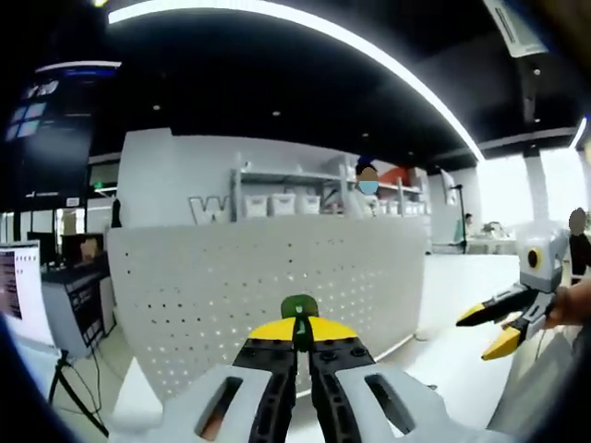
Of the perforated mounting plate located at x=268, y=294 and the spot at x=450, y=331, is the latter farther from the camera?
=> Yes
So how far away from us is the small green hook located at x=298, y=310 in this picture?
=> 4.6 in
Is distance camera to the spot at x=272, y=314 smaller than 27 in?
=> Yes
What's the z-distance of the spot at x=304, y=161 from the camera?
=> 124.3 in
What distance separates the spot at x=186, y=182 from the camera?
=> 92.9 in
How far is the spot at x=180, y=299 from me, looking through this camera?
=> 9.2 in
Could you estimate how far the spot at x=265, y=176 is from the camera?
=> 96.6 in
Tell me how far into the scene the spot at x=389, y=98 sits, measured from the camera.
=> 83.1 in
